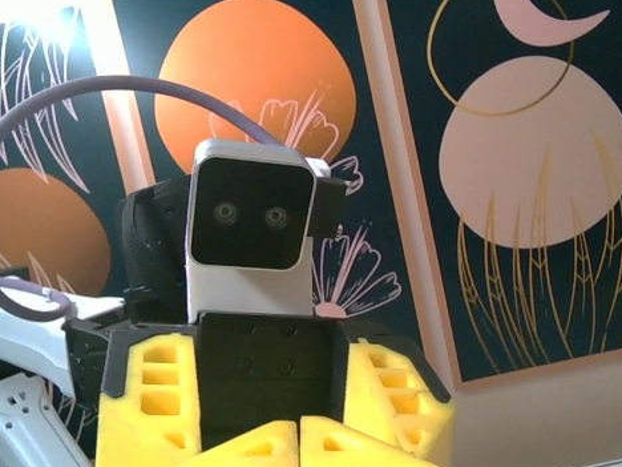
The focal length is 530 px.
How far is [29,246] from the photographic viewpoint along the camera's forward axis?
0.703m

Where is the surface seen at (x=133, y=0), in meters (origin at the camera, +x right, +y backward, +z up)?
(-0.231, -0.681, 0.302)

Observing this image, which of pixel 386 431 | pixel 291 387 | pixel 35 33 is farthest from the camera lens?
pixel 35 33

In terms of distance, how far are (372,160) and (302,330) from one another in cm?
53.8

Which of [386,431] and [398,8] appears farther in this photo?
[398,8]

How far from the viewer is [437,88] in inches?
27.71

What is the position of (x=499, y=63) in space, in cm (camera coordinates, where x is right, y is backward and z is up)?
(24.5, -70.4, 22.2)

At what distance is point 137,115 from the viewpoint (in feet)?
2.280

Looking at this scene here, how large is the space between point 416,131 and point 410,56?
96mm

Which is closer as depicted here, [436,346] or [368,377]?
[368,377]

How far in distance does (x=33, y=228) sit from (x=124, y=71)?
246 mm

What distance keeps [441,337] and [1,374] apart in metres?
0.533

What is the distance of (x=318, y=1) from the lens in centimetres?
68.7

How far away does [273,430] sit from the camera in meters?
0.083

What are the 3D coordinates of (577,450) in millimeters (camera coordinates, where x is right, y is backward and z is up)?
(369, -727, -300)

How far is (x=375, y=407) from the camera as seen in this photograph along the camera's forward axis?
0.149 m

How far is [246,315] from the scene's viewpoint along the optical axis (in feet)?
0.616

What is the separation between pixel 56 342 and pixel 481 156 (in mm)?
574

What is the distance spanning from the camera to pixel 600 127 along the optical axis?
71.7 cm

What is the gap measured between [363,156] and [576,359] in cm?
40.5

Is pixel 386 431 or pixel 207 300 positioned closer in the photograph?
pixel 386 431

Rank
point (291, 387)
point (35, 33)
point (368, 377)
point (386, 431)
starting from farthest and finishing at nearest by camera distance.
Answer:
point (35, 33) > point (291, 387) > point (368, 377) > point (386, 431)

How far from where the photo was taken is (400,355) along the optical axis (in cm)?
17.7
